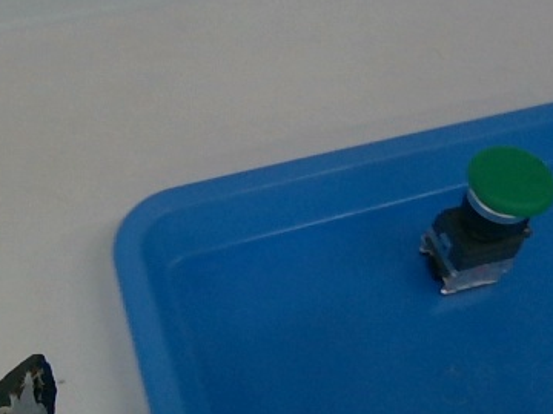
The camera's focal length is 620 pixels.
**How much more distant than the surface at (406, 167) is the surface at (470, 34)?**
0.127 m

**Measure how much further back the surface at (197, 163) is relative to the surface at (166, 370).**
0.115 m

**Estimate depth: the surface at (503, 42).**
0.470 m

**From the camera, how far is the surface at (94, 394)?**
0.274 m

